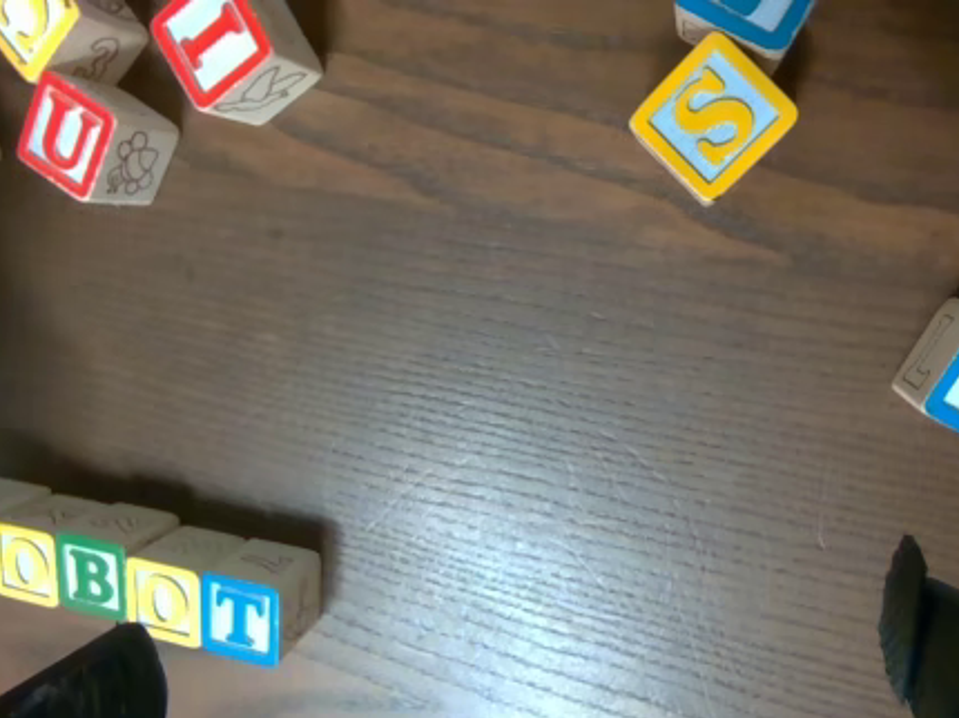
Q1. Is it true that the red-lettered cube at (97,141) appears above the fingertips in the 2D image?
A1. yes

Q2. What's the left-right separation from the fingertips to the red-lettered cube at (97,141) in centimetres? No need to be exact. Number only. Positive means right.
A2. -12

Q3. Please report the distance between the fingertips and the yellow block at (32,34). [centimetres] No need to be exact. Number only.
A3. 23

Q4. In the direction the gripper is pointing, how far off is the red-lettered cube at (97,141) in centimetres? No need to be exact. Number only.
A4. 16

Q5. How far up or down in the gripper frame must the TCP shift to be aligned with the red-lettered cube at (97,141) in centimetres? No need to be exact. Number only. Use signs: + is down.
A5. -5

